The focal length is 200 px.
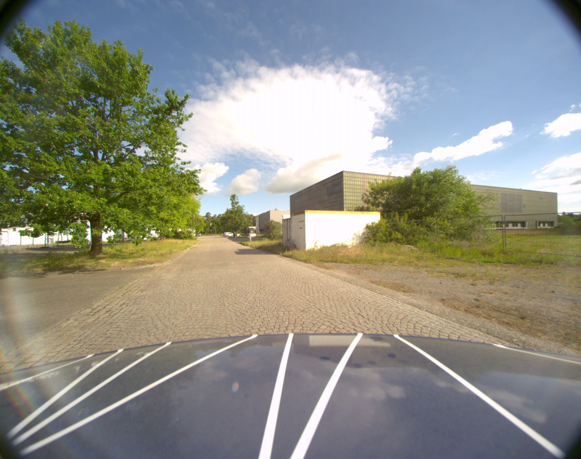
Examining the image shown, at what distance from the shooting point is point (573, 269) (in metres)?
7.31

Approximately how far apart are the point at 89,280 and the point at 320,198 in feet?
110

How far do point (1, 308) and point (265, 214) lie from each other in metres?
74.6

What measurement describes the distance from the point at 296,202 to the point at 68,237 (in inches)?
1680

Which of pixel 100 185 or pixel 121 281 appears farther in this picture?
pixel 100 185

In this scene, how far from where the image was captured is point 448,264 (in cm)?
881

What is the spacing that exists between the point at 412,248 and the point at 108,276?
15.4m

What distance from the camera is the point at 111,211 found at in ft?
27.0

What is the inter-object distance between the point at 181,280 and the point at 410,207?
56.1 feet

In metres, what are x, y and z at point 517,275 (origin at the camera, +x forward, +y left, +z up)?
(6.68, -7.38, -1.41)

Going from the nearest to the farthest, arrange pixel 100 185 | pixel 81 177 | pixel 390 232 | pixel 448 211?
pixel 81 177
pixel 100 185
pixel 390 232
pixel 448 211

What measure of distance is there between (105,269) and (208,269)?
4.50 metres

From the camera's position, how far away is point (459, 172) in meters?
15.4

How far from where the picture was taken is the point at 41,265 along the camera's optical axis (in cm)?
925

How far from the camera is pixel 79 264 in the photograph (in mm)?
9718

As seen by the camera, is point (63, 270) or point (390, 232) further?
point (390, 232)

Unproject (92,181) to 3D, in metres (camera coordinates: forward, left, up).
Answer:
(7.52, 7.33, 1.85)

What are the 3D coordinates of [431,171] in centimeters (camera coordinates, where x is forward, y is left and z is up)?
(1828, -1255, 541)

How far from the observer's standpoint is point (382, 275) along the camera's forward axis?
23.3 ft

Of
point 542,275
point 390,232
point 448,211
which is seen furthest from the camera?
point 448,211

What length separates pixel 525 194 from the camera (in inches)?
1922

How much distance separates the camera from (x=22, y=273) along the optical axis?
819 cm
